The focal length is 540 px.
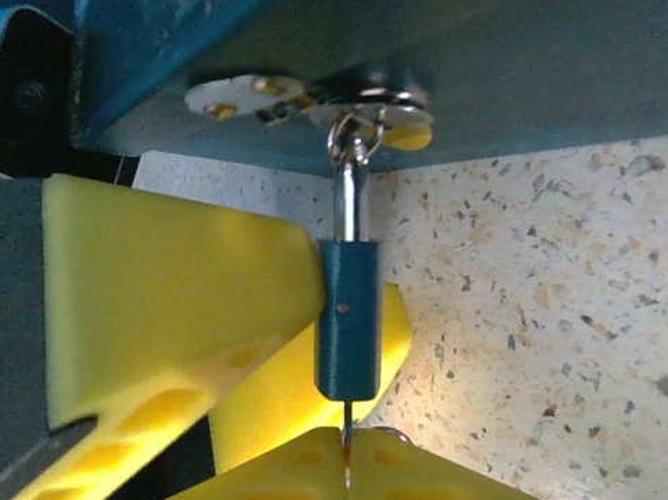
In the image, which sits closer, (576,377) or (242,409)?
(576,377)

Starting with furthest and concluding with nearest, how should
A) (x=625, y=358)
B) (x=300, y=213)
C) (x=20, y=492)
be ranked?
(x=300, y=213)
(x=625, y=358)
(x=20, y=492)

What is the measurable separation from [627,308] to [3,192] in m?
0.100

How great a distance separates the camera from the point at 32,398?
65 mm

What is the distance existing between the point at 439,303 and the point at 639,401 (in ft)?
0.162

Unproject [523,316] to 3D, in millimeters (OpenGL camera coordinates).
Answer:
(38, -14, -109)

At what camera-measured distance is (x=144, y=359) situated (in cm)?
6.8

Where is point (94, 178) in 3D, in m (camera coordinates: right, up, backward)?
(-0.068, 0.020, -0.155)

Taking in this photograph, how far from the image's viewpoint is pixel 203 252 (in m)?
0.078

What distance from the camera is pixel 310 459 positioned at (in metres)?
0.079

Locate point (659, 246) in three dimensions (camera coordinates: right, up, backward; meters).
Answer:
(0.054, 0.001, -0.088)

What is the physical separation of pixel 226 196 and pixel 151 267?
17.1 centimetres

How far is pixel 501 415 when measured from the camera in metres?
0.112

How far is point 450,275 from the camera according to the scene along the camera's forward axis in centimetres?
12.6

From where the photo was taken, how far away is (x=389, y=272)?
0.145 m

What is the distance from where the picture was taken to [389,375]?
0.407 ft

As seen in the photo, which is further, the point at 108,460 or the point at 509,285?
the point at 509,285

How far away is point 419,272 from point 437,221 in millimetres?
14

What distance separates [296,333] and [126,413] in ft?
0.085

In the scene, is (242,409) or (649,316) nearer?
(649,316)

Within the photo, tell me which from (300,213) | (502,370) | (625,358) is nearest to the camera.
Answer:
(625,358)

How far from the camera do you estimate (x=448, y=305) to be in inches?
4.96
